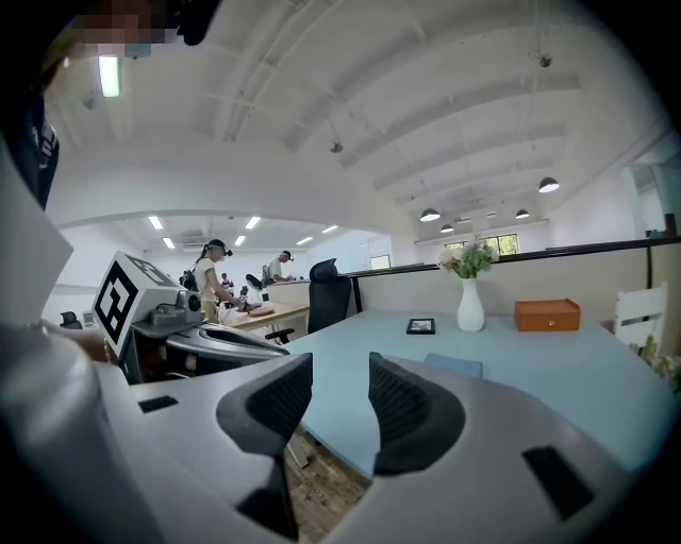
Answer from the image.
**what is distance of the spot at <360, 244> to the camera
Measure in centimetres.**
618.6 cm

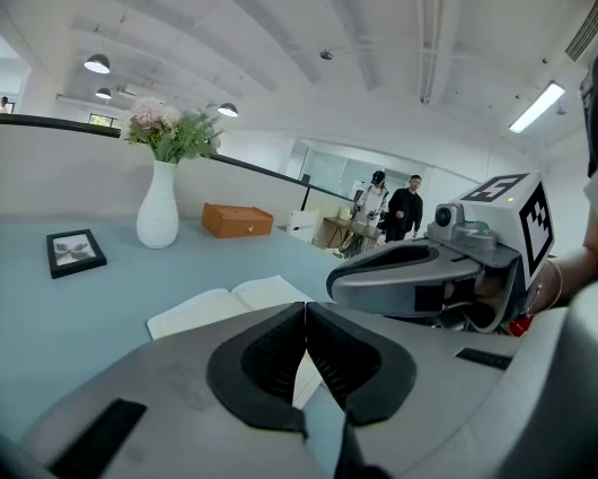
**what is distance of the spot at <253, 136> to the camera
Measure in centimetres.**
422.6 cm

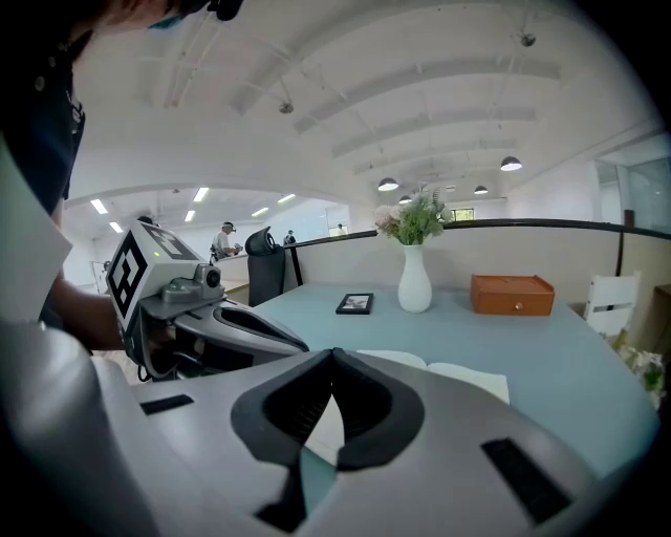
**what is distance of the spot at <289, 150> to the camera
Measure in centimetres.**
283.4 cm

